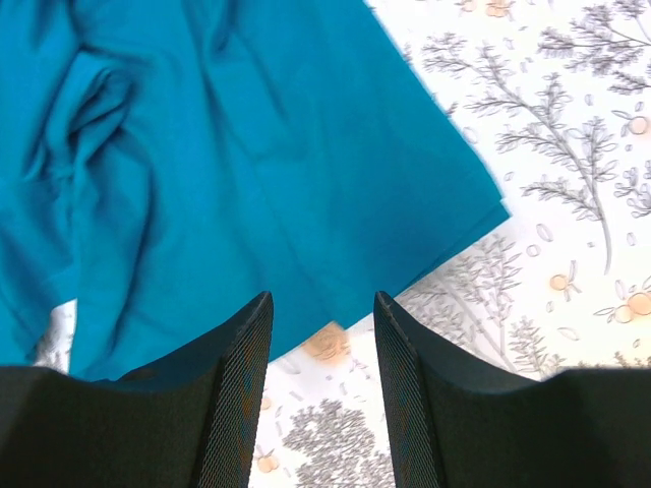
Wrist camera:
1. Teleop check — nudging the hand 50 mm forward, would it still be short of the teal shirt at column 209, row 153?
Yes.
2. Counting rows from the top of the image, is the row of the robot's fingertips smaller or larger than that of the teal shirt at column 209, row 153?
Larger.
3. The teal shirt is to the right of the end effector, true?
No.
